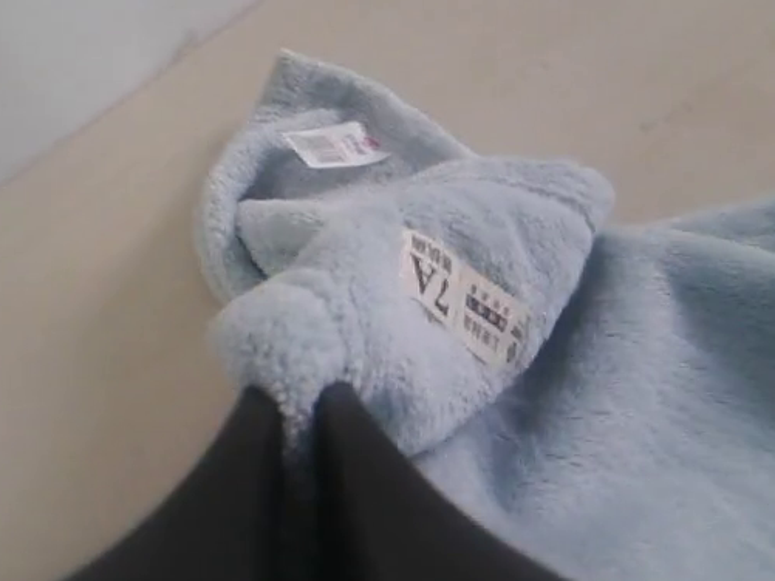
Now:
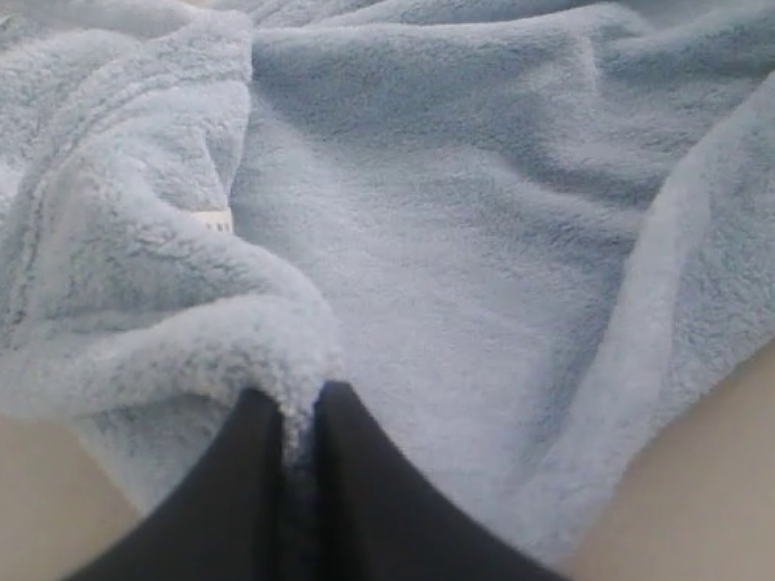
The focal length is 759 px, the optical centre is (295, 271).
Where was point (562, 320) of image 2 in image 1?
out of view
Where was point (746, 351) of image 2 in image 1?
out of view
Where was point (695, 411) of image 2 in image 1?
out of view
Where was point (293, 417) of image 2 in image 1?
moved
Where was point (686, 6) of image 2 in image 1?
out of view
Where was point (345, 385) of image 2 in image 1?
moved
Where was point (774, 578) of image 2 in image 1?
out of view
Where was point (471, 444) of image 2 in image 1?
out of view
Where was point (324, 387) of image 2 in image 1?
moved
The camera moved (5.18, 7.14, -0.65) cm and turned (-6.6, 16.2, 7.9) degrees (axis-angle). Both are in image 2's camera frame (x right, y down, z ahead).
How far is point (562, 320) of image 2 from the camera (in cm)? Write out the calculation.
Match in image 1: out of view, so can't triangulate
Depth by eye ≈ 22.2 cm
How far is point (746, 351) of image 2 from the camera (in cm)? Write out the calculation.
Match in image 1: out of view, so can't triangulate
Depth by eye ≈ 21.2 cm
